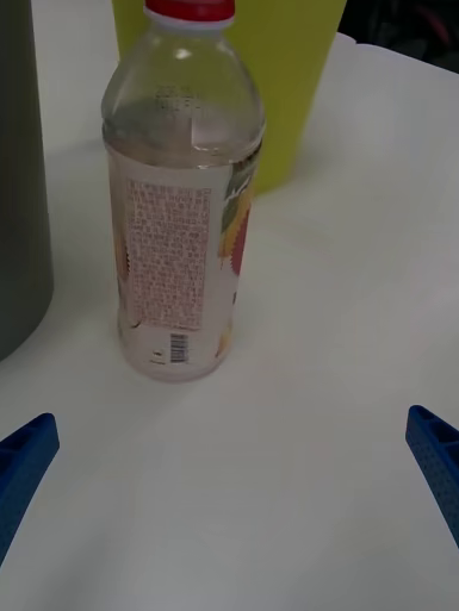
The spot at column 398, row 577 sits 21.4 centimetres from the camera.
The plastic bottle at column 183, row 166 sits 17.6 centimetres from the camera.
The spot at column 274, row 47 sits 31.3 centimetres from the camera.
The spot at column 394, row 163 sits 47.6 centimetres from the camera.
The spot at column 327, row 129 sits 51.4 centimetres from the camera.
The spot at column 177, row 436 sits 25.0 centimetres from the camera.
